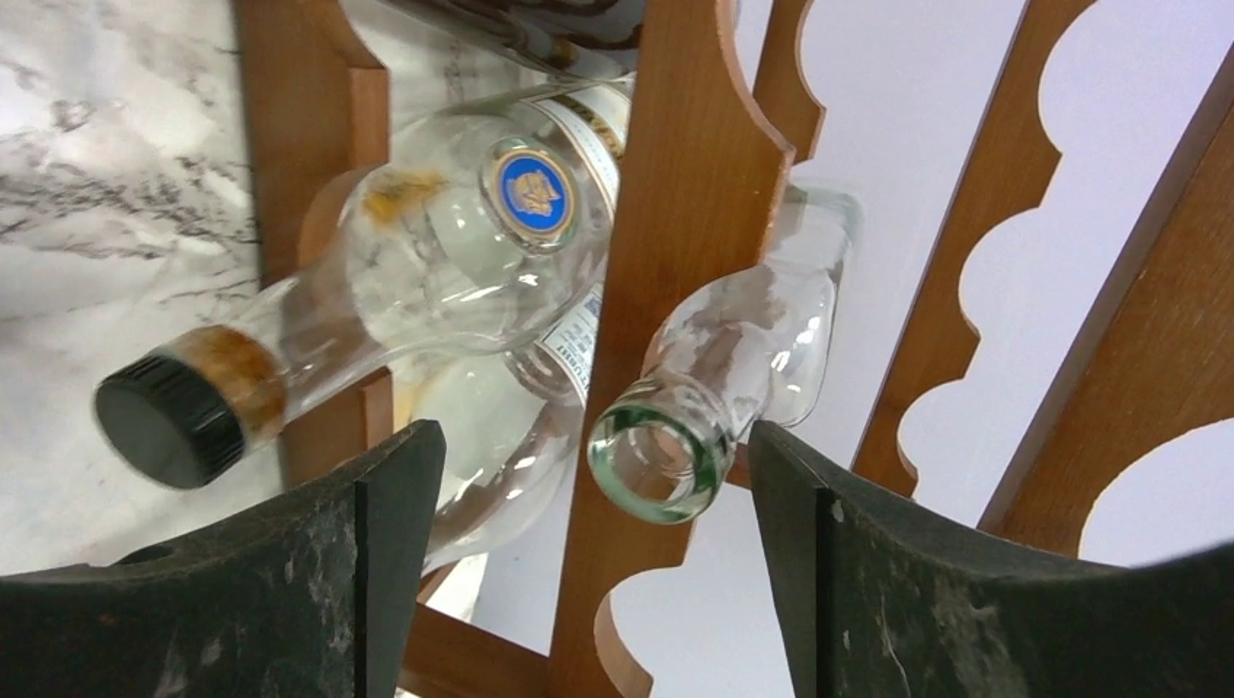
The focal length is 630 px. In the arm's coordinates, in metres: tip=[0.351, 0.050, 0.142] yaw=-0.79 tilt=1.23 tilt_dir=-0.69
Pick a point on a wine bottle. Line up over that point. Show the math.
Wine bottle: at (460, 261)
Spot straight below the gripper: (343, 362)
Error right in the image ≈ 0.049 m
Error up in the image ≈ 0.001 m
Image right, in the arm's axes = (cos(yaw), sin(yaw)) = (cos(-0.79), sin(-0.79)) = (0.704, -0.710)
Image up, in the arm's axes = (-sin(yaw), cos(yaw)) = (0.710, 0.704)
Move = error right × image right + error up × image up = 0.049 × (0.704, -0.710) + 0.001 × (0.710, 0.704) = (0.035, -0.034) m
Target = tip + move = (0.351, 0.050) + (0.035, -0.034) = (0.386, 0.016) m
Distance to move = √(0.035² + (-0.034)²) = 0.049 m
Lined up before moving (within 0.02 m)? 0.049 ≥ 0.02, so no
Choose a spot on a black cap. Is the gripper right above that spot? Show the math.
Black cap: at (169, 422)
Spot straight below the gripper: (343, 362)
Error right in the image ≈ -0.043 m
Error up in the image ≈ 0.026 m, after correcting for the viewing angle (in raw pixels, the point is below the landing spot)
Image right, in the arm's axes = (cos(yaw), sin(yaw)) = (cos(-0.79), sin(-0.79)) = (0.704, -0.710)
Image up, in the arm's axes = (-sin(yaw), cos(yaw)) = (0.710, 0.704)
Move = error right × image right + error up × image up = -0.043 × (0.704, -0.710) + 0.026 × (0.710, 0.704) = (-0.012, 0.049) m
Target = tip + move = (0.351, 0.050) + (-0.012, 0.049) = (0.339, 0.099) m
Distance to move = √((-0.012)² + 0.049²) = 0.050 m
Lined up (within 0.02 m)? 0.050 ≥ 0.02, so no
